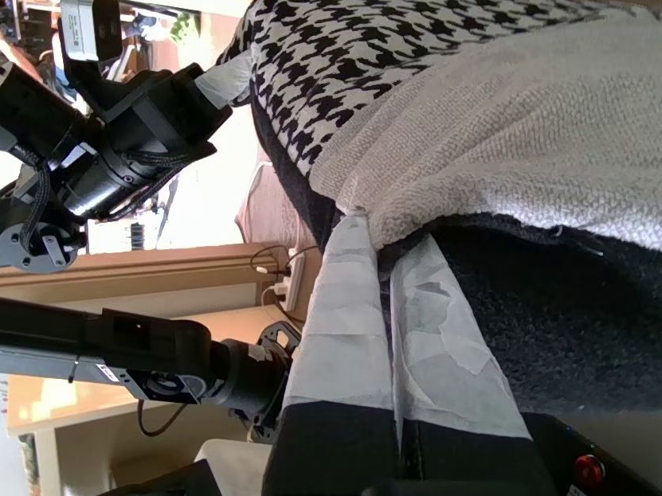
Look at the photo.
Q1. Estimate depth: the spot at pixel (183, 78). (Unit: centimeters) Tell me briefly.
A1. The camera is separated from the spot at pixel (183, 78) by 38.7 cm.

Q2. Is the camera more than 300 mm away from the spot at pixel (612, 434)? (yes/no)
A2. yes

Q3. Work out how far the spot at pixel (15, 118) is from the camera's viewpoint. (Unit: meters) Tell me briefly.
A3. The range from the camera to the spot at pixel (15, 118) is 0.388 m.

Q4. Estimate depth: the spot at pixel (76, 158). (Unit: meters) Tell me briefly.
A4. The estimated depth of the spot at pixel (76, 158) from the camera is 0.417 m.

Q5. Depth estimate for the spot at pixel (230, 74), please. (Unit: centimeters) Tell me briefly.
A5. From where the picture was taken, the spot at pixel (230, 74) is about 37.0 cm away.

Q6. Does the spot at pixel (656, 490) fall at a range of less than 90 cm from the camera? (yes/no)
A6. yes

